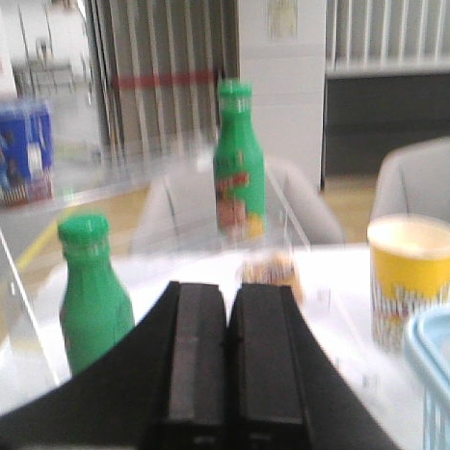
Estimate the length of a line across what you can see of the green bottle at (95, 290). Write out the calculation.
True span ~ 5.0 cm
Endpoints: (63, 296), (121, 286)
Span in pixels = sqrt((121 - 63)**2 + (296 - 286)**2) = 59 px
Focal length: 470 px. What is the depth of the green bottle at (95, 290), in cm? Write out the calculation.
Distance = focal length * true span / span in pixels = 470 * 5.0 / 59 = 39.8 cm
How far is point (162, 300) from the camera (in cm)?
10.4
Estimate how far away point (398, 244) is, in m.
0.69
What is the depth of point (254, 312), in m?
0.10
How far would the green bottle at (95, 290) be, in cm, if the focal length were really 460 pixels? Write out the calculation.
Distance = focal length * true span / span in pixels = 460 * 5.0 / 59 = 39.0 cm
